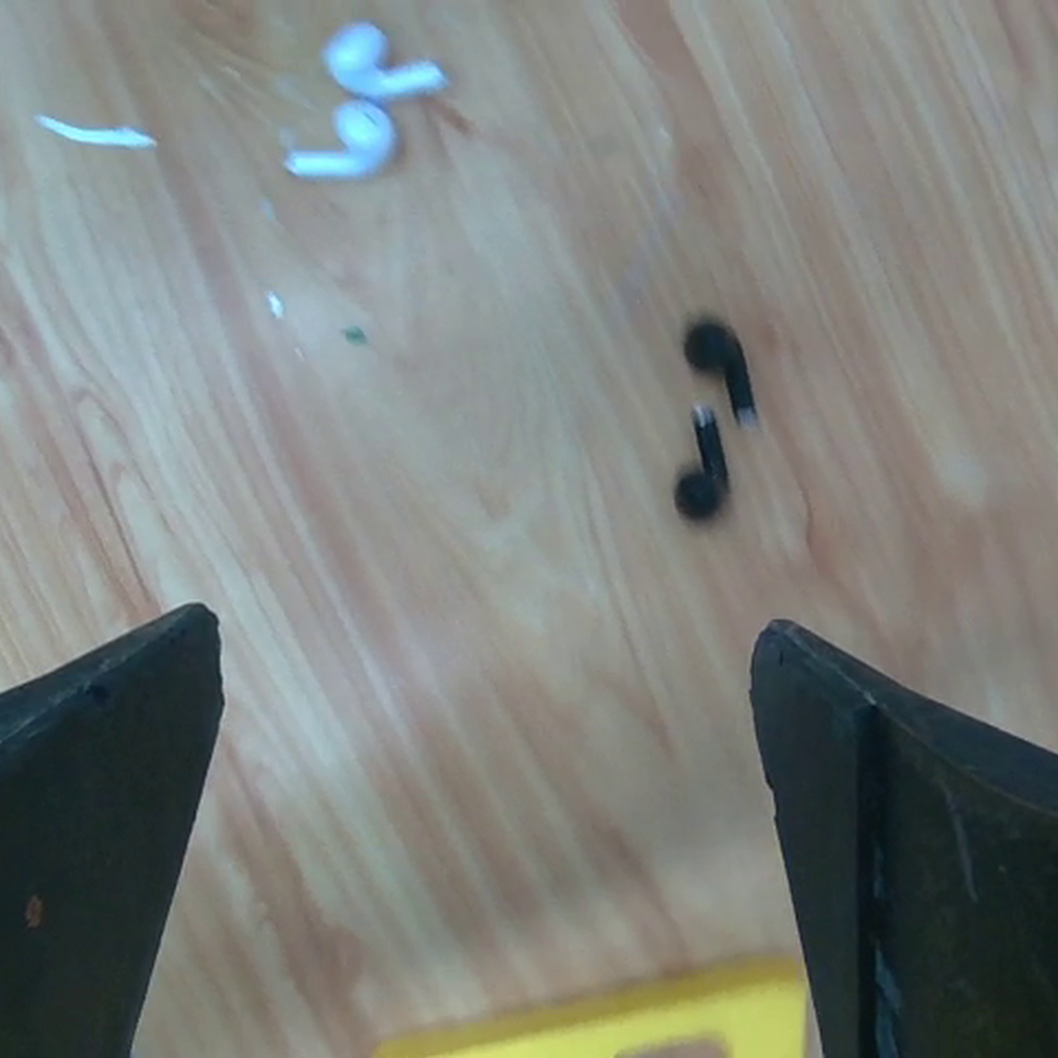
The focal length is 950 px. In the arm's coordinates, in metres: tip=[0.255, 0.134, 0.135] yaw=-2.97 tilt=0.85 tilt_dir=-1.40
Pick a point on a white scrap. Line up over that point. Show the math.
White scrap: pixel (106, 137)
Going straight down, the gripper lands at: (504, 575)
Gap right in the image ≈ -0.114 m
Gap up in the image ≈ 0.126 m
Image right, in the arm's axes = (cos(yaw), sin(yaw)) = (cos(-2.97), sin(-2.97)) = (-0.985, -0.171)
Image up, in the arm's axes = (-sin(yaw), cos(yaw)) = (0.171, -0.985)
Move = gap right × image right + gap up × image up = -0.114 × (-0.985, -0.171) + 0.126 × (0.171, -0.985) = (0.134, -0.105) m
Goal = tip + move = (0.255, 0.134) + (0.134, -0.105) = (0.389, 0.029) m
Length of the move = √(0.134² + (-0.105)²) = 0.170 m
Lined up already (within 0.02 m)? 0.170 ≥ 0.02, so no
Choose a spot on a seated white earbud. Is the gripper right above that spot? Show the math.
Seated white earbud: pixel (364, 126)
Going straight down, the gripper lands at: (504, 575)
Gap right in the image ≈ -0.037 m
Gap up in the image ≈ 0.124 m
Image right, in the arm's axes = (cos(yaw), sin(yaw)) = (cos(-2.97), sin(-2.97)) = (-0.985, -0.171)
Image up, in the arm's axes = (-sin(yaw), cos(yaw)) = (0.171, -0.985)
Move = gap right × image right + gap up × image up = -0.037 × (-0.985, -0.171) + 0.124 × (0.171, -0.985) = (0.058, -0.116) m
Goal = tip + move = (0.255, 0.134) + (0.058, -0.116) = (0.313, 0.018) m
Length of the move = √(0.058² + (-0.116)²) = 0.130 m
Lined up (within 0.02 m)? 0.130 ≥ 0.02, so no
